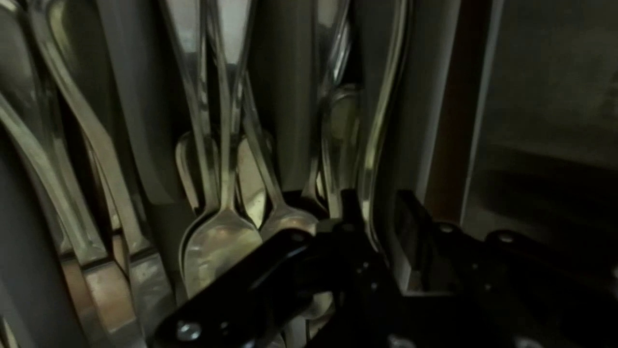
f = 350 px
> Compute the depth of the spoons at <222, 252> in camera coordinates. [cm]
around 17.0 centimeters
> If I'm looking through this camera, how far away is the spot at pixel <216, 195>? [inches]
around 6.7 inches
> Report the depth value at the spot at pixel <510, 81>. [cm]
around 12.9 centimeters
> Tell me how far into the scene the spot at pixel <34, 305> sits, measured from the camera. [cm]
around 16.1 centimeters
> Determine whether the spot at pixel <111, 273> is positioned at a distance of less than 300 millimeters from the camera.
yes
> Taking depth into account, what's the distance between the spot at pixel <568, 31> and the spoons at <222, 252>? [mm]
around 157 millimeters
